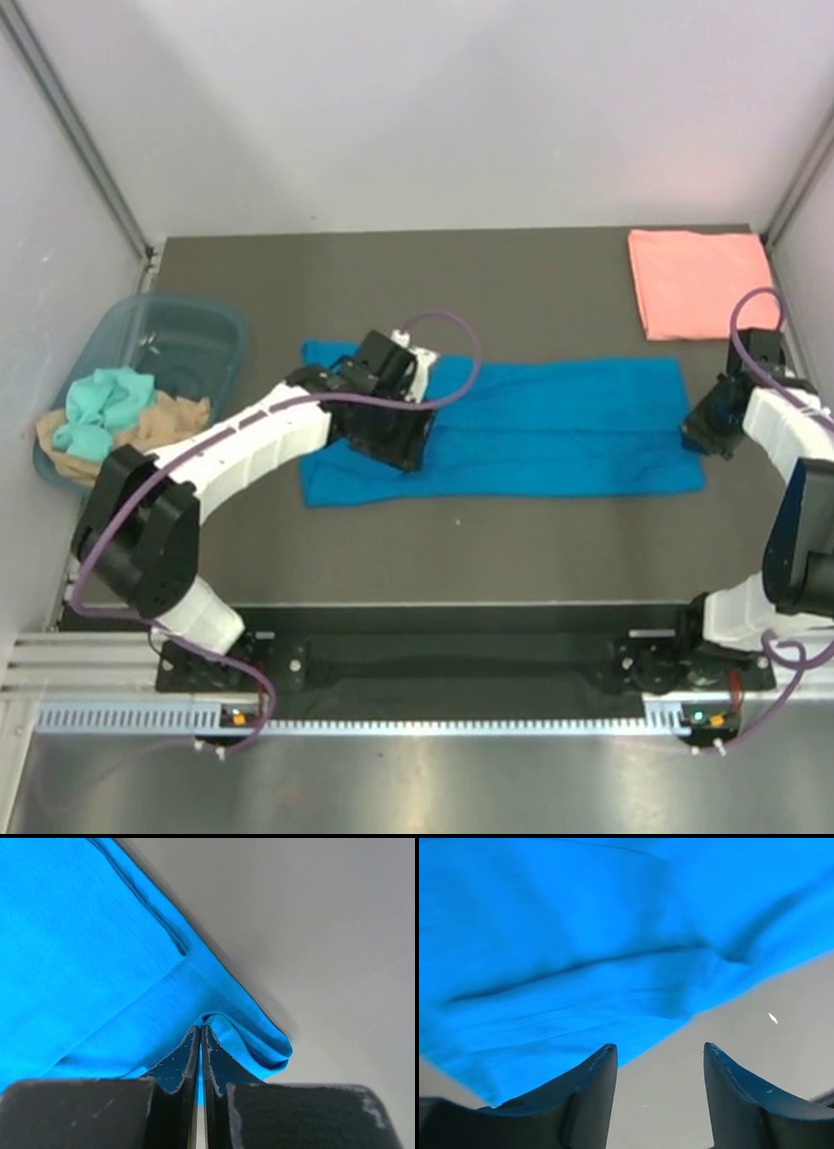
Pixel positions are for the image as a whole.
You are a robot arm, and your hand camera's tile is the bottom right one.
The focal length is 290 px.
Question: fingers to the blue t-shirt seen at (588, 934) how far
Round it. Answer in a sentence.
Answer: That's about 9 cm.

